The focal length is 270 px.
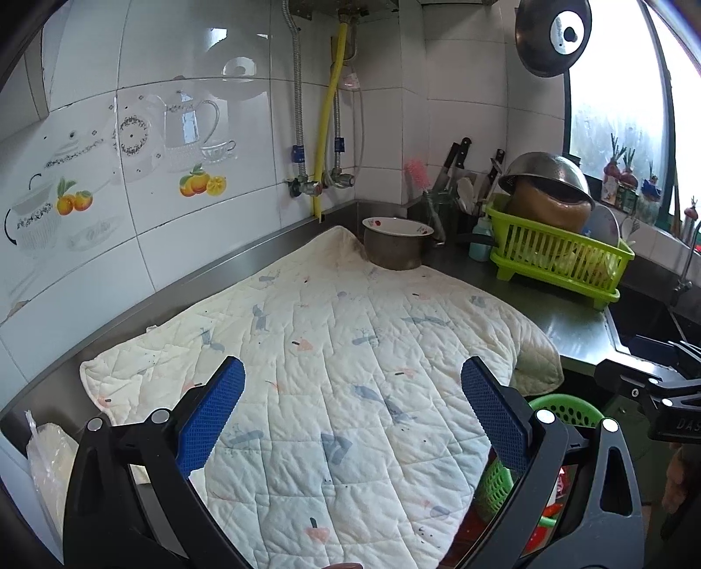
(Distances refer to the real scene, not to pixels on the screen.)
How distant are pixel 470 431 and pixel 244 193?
1.859ft

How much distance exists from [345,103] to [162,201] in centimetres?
55.1

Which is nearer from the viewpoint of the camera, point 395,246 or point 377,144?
point 395,246

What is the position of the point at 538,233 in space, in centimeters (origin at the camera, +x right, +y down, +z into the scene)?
(42.5, -11.4, 50.9)

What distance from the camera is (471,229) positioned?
74.9 cm

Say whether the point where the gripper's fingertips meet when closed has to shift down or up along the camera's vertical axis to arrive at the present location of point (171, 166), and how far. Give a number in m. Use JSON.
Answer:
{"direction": "up", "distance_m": 0.228}

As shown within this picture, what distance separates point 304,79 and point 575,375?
0.899 metres

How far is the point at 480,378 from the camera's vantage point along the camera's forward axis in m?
0.090

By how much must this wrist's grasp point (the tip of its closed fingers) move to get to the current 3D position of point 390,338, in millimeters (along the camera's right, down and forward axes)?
(63, 60, 320)

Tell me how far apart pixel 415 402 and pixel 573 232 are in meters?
0.534

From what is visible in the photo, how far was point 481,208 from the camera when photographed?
2.259 ft

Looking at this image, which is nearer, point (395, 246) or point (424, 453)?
point (424, 453)

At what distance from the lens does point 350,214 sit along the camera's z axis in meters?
0.807

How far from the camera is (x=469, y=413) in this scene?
311 millimetres

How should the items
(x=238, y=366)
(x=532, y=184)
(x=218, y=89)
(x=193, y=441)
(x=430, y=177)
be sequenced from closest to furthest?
1. (x=193, y=441)
2. (x=238, y=366)
3. (x=218, y=89)
4. (x=532, y=184)
5. (x=430, y=177)

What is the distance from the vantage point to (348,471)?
0.255 m

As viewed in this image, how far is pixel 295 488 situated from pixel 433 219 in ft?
2.438

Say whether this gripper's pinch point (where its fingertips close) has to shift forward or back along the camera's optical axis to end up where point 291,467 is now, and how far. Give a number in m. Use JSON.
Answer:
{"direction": "forward", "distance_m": 0.126}

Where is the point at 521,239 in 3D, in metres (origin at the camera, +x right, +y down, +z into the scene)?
(0.396, -0.103, 0.543)

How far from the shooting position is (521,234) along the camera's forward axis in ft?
1.761

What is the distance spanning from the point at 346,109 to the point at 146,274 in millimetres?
651

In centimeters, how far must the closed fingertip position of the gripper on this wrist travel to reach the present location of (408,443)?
23.2

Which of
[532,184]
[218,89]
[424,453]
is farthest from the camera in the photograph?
[532,184]

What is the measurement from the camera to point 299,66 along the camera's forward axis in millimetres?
422

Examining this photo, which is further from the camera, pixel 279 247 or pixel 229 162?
pixel 279 247

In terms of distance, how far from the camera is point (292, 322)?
495 millimetres

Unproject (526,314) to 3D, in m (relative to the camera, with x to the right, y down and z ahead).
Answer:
(0.378, 0.068, 0.502)
